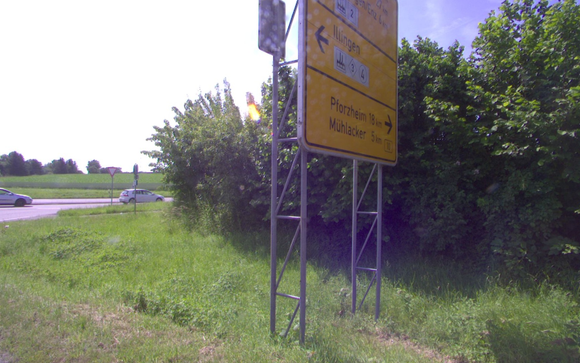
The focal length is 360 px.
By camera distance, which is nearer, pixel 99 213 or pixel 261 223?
pixel 261 223

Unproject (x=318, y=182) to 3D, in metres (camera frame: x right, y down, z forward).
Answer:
(0.67, 0.01, 8.29)

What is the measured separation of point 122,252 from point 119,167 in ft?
63.9

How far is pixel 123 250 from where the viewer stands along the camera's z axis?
937cm

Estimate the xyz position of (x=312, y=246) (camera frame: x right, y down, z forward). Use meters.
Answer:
(0.55, 1.50, 8.64)

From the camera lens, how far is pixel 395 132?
563 centimetres

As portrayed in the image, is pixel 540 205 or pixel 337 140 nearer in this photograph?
pixel 337 140

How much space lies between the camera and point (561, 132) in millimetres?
5270

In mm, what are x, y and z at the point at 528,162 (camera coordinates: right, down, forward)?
(4259, -333, 6383)

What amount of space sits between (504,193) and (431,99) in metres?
2.38

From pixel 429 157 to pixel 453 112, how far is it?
1.41 metres

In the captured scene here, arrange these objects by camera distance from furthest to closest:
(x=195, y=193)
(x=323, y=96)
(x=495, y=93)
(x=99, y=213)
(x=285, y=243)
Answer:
(x=99, y=213), (x=195, y=193), (x=285, y=243), (x=495, y=93), (x=323, y=96)

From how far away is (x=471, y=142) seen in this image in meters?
7.00

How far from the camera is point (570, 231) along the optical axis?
21.3 feet

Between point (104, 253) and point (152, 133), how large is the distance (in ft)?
26.3

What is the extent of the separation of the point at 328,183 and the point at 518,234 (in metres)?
3.89

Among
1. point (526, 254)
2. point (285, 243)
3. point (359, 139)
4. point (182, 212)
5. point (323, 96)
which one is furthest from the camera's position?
point (182, 212)

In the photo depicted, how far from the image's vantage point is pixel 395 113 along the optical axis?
5631 mm

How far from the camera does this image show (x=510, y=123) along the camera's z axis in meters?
6.05

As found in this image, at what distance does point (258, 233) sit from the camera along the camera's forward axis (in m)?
10.6

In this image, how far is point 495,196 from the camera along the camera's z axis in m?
7.02

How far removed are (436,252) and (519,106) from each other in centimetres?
306

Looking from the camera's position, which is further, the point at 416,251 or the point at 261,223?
the point at 261,223
